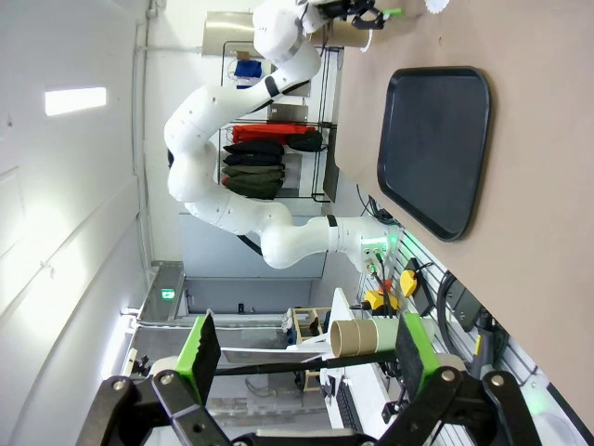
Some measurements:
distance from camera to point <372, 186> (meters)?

I'd estimate 0.803 meters.

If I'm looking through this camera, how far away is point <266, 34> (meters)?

Looks like 0.572 meters.

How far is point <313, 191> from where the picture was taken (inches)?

About 182.7 inches from the camera.

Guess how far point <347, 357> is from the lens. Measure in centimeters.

Estimated at 70.6 centimeters.

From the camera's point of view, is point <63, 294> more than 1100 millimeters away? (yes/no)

yes

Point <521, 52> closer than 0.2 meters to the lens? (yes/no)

no

